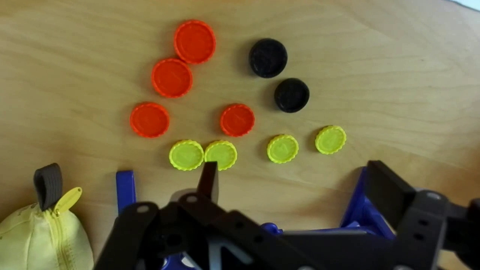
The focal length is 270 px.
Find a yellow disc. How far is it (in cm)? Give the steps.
Location: (282, 148)
Edges: (267, 153), (297, 143)
Apparent size = √((297 - 267)² + (153 - 143)²) = 32 px
Real size ≈ 3.2 cm
Depth = focal length × real size / apparent size = 270 × 3.2 / 32 = 27.0 cm
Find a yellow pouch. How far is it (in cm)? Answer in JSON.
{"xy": [44, 240], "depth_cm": 23.5}
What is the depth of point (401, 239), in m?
0.084
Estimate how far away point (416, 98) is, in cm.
28.3
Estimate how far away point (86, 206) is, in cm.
27.3
